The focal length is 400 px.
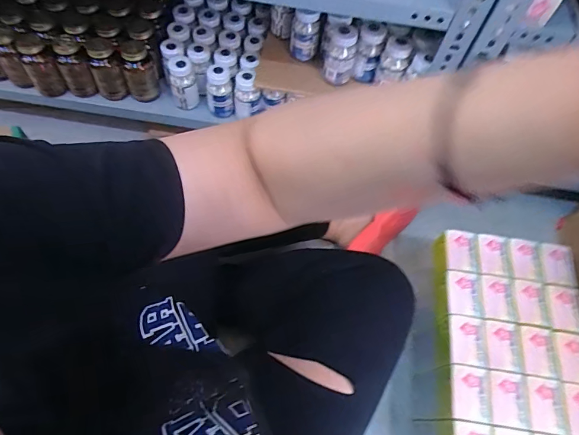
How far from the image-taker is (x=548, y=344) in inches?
23.26

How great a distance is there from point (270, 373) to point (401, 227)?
16.80 inches

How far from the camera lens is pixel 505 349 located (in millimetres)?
585

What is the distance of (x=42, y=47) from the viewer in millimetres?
725

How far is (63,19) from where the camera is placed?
79.5cm

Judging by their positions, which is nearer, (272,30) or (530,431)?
(530,431)

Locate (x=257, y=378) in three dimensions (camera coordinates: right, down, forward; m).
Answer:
(-0.046, 0.227, 0.566)

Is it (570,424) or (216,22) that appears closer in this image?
(570,424)

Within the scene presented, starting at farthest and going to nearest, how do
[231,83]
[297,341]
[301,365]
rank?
[231,83] > [297,341] > [301,365]

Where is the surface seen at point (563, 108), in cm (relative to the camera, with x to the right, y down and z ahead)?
(9.0, -3.6, 13.2)

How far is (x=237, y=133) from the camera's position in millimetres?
278

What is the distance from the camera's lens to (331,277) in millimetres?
555

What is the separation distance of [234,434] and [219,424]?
13 millimetres

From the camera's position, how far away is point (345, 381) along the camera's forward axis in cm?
50.5

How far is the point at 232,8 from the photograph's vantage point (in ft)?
2.679

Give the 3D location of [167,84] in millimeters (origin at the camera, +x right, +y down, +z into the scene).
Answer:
(-241, -262, 788)

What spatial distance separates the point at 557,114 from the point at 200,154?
0.206m

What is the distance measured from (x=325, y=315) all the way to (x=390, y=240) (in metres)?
0.317

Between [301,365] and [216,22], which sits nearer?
[301,365]

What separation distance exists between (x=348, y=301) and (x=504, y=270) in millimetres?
278

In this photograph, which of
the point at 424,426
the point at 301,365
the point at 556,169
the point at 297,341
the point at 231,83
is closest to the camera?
the point at 556,169

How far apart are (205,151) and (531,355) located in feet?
1.867

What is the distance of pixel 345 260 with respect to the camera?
0.568m
